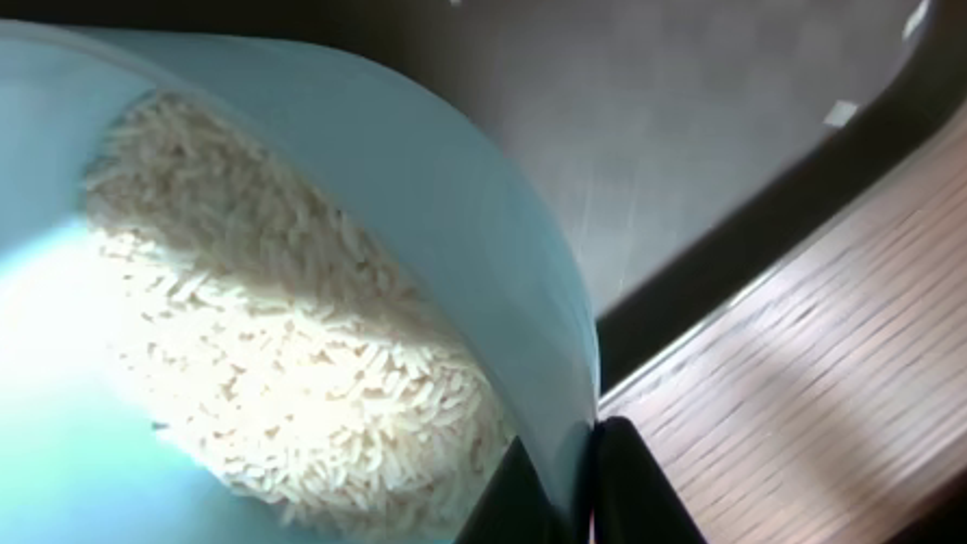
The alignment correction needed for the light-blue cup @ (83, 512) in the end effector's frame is 8.5 centimetres to the left and 3.0 centimetres down.
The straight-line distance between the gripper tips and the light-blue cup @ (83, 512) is 9.1 centimetres.
